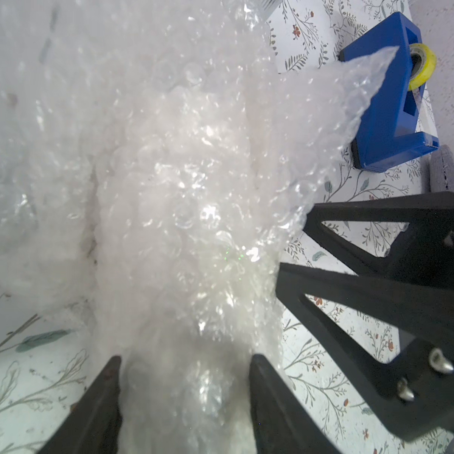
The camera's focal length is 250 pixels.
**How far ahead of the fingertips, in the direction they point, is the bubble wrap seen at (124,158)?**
2.9cm.

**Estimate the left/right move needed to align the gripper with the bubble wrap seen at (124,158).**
2.6cm to the left.

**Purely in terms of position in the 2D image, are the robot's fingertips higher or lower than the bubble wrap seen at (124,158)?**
Lower.

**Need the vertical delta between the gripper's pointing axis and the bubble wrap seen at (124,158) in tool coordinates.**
6.7cm up.

